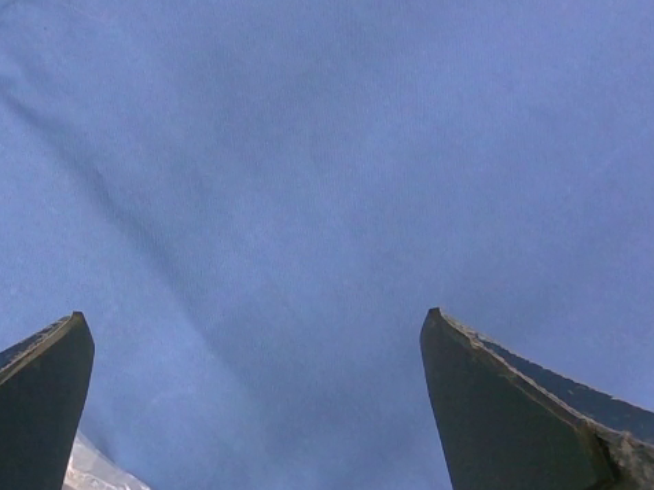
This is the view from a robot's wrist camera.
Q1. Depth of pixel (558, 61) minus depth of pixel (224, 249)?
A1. ~3.7 cm

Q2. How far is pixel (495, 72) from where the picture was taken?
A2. ~27.0 cm

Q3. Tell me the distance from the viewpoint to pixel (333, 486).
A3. ~24.6 cm

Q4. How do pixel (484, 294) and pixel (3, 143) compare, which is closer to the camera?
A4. pixel (3, 143)

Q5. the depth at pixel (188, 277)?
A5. ~23.6 cm

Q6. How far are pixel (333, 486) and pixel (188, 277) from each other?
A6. ~10.6 cm

